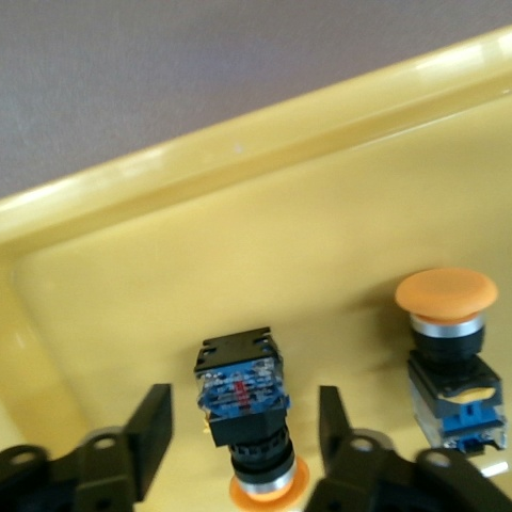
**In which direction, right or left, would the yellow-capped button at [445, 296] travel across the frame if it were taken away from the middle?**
Right.

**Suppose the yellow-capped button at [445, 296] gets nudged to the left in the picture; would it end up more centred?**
Yes.

